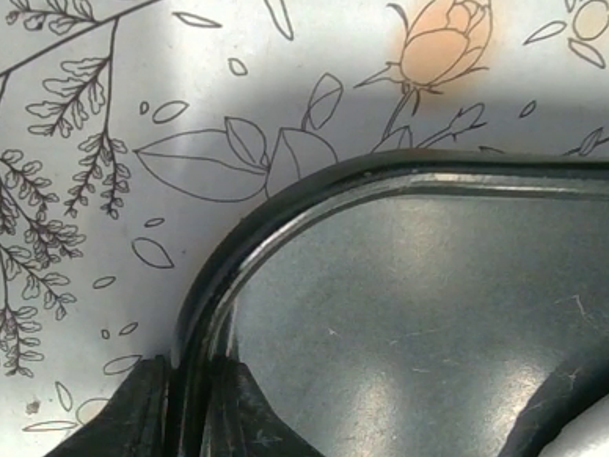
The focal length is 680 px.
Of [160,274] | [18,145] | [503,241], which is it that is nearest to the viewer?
[18,145]

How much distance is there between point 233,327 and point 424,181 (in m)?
0.049

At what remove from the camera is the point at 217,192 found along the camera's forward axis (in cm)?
13.0

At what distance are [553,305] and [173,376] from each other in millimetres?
92

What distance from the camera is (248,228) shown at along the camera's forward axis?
134 mm

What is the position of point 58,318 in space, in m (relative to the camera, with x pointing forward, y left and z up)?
(0.131, 0.050, -0.018)

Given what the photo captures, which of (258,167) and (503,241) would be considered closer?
(258,167)

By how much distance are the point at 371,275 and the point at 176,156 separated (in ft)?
0.168

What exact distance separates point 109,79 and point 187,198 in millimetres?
27

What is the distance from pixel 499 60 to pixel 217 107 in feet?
0.180

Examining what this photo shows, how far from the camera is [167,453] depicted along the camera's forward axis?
0.133 metres

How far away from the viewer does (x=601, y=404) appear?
0.189 metres

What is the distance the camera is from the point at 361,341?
157 millimetres

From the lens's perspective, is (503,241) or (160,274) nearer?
(160,274)

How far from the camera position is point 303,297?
0.146 meters

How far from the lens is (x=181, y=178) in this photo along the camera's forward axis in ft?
0.414

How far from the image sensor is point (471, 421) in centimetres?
18.0

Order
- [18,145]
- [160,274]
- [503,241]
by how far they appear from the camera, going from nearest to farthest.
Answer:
[18,145] → [160,274] → [503,241]

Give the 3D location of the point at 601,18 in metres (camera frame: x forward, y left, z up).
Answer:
(0.140, -0.055, 0.039)

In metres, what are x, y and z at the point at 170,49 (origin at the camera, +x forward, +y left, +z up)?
(0.115, 0.023, 0.030)

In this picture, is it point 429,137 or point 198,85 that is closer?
point 198,85

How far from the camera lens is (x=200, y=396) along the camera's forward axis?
13.3 centimetres
